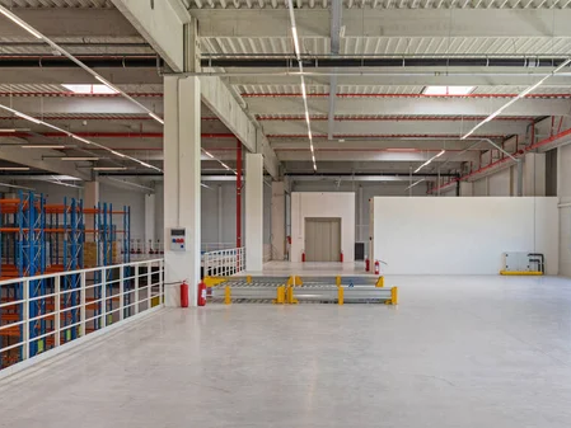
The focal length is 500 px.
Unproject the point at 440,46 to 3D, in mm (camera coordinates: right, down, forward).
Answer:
(3906, -4227, 12468)

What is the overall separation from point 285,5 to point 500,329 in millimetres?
7650

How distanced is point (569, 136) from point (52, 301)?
62.3 ft

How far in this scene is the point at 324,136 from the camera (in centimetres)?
2226

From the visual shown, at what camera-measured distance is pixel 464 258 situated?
19.9m

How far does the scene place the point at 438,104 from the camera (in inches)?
657

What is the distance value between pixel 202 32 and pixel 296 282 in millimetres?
7127

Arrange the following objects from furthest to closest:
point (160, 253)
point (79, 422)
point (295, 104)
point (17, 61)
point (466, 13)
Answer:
point (160, 253), point (295, 104), point (17, 61), point (466, 13), point (79, 422)

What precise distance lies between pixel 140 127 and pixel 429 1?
43.7 feet

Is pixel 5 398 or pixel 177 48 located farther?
pixel 177 48

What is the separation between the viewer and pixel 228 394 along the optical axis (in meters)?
5.04

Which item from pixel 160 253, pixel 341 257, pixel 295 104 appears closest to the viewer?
pixel 295 104

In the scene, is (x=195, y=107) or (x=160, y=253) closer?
(x=195, y=107)

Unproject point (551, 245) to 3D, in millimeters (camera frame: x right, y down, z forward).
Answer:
(10575, 1266, 19434)

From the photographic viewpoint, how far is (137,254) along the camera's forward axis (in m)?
32.2

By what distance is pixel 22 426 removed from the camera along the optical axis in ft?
14.2

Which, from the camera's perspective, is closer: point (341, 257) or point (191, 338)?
point (191, 338)

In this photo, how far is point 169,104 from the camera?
1111 cm

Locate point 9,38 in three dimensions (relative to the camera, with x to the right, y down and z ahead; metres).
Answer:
(-6.11, -3.90, 11.62)

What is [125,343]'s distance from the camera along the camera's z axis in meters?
7.47

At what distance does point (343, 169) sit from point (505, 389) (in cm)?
2688

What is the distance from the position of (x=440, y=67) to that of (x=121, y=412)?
10202mm

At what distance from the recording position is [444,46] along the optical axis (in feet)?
40.9
